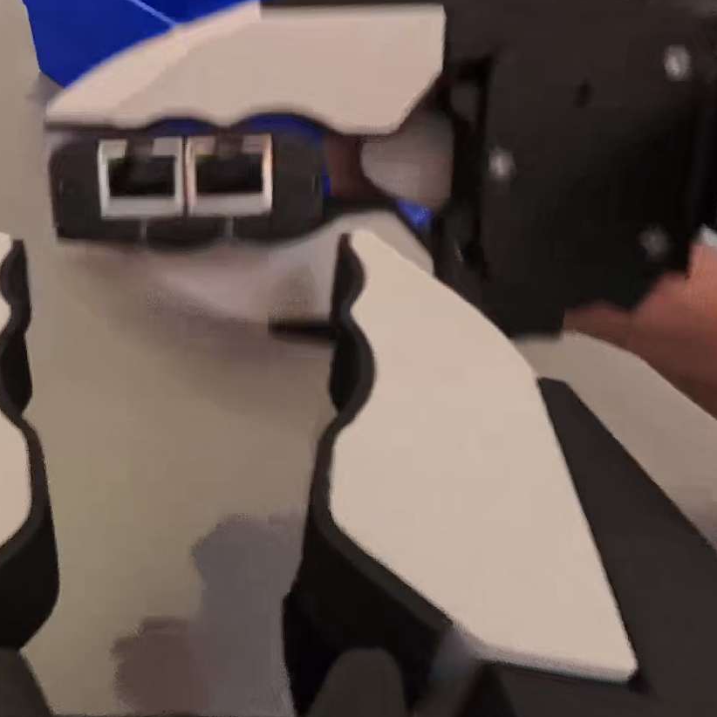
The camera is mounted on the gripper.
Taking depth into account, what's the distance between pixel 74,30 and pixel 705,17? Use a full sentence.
The actual distance between pixel 74,30 and pixel 705,17 is close to 0.346 meters.
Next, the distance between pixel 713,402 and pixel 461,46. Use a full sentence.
The distance from pixel 713,402 to pixel 461,46 is 0.182 meters.
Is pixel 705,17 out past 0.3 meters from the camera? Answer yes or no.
no
